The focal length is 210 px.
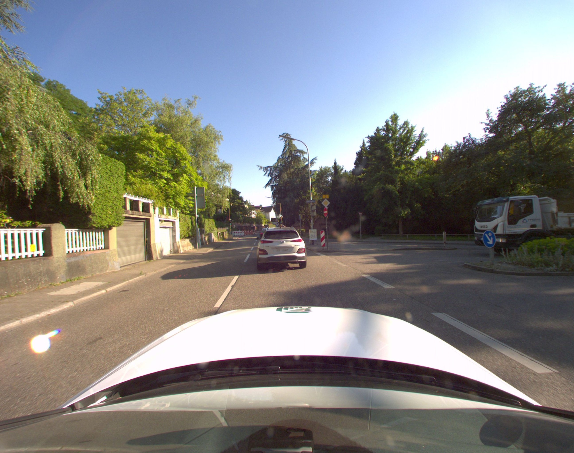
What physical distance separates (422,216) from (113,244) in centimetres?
2775

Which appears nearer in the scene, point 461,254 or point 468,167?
point 461,254

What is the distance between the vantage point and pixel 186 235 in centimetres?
1811

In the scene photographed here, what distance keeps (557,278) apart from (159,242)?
17.1 metres

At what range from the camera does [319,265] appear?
8455 mm

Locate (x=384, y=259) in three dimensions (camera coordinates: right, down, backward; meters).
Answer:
(4.24, 1.52, -9.75)

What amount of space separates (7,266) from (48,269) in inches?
38.4

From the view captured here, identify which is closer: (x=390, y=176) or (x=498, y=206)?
(x=498, y=206)

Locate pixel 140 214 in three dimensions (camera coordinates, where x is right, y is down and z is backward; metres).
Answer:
(-7.82, -0.55, -11.16)

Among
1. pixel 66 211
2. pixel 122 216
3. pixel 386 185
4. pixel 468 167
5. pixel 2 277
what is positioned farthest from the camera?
pixel 386 185

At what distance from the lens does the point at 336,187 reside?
2891 centimetres

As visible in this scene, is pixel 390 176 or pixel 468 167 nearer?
pixel 468 167

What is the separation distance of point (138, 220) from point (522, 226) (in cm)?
1862

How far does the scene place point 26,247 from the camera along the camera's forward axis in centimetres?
698

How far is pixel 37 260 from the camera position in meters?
6.10

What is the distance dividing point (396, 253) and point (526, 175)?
61.1ft

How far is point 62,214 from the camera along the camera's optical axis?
9.05 metres

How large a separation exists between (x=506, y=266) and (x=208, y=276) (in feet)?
32.4

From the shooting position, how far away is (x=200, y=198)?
19.6m

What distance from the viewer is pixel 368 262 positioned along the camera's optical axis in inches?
359

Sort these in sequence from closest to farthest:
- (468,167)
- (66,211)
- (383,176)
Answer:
1. (66,211)
2. (468,167)
3. (383,176)

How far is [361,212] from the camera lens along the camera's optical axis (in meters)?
25.0

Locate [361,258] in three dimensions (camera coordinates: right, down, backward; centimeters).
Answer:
(335, 155, -1028)
